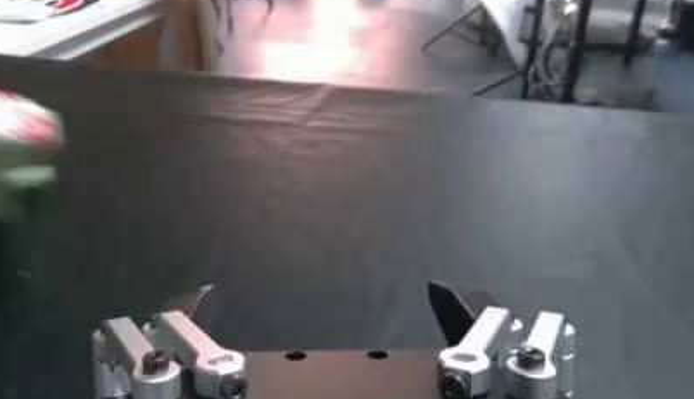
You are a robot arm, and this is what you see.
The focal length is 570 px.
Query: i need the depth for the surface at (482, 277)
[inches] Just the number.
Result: 14.3
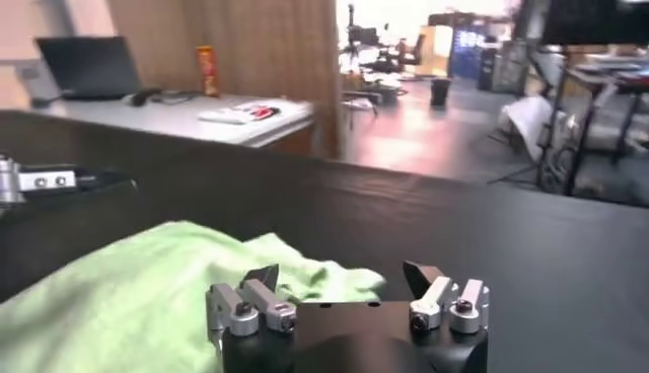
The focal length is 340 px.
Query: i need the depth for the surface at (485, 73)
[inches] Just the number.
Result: 229.0
